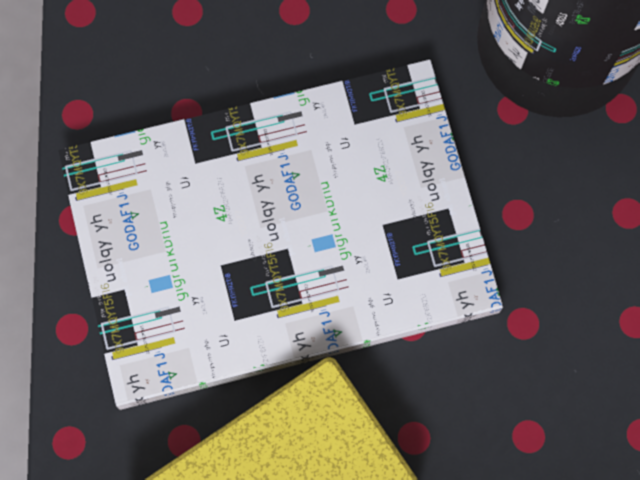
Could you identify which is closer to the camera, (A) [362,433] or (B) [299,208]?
(A) [362,433]

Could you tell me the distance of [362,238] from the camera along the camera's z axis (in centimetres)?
64.8

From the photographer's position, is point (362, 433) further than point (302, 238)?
No

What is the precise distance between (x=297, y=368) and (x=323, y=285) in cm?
3.9

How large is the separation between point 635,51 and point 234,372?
218 mm

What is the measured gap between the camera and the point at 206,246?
2.122 feet

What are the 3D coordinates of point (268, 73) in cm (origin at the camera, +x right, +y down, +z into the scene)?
(-2.4, -7.7, 68.0)

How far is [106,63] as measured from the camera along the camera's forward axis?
2.233 ft

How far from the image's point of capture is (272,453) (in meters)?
0.605

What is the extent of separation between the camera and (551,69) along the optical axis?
2.040 feet

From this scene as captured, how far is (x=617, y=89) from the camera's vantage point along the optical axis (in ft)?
2.170

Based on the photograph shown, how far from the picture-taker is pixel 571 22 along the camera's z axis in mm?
572

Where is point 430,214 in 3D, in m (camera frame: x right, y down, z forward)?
(0.049, -0.011, 0.651)

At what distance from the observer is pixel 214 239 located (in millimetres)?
647

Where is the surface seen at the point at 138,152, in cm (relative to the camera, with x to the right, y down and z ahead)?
(-8.1, -3.9, 65.7)

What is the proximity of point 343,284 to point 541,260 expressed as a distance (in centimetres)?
9.2

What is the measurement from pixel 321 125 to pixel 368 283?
0.248 ft

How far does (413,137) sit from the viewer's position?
2.164 feet

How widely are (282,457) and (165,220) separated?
0.121 metres
